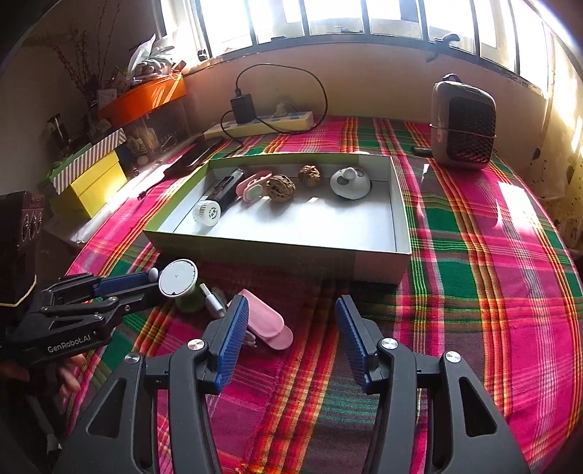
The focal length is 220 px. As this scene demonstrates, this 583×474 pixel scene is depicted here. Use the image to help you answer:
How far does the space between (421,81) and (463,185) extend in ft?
1.053

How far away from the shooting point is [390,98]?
0.411m

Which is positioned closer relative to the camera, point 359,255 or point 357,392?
point 357,392

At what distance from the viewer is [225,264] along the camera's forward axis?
0.195 meters

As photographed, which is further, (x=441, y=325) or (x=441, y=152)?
(x=441, y=152)

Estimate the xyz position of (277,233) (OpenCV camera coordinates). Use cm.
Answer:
(-1.2, -1.1, 21.4)

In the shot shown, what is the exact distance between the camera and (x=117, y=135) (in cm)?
36.7

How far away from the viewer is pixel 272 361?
0.132 meters

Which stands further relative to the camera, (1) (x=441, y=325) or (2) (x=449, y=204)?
(2) (x=449, y=204)

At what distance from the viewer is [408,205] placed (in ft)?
0.709

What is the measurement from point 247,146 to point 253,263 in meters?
0.311

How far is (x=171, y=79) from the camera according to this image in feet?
1.351

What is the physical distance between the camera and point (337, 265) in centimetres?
15.5

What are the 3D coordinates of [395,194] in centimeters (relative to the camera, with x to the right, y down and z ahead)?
(10.4, -5.0, 20.0)

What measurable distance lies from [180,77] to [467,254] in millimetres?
718

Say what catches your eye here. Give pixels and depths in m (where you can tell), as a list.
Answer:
- black charger (243,109): 0.433 m
- grey fan heater (463,126): 0.207 m
- shallow cardboard box (401,219)
- pink case (264,323): 0.129 m

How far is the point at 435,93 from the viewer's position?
20.8 cm
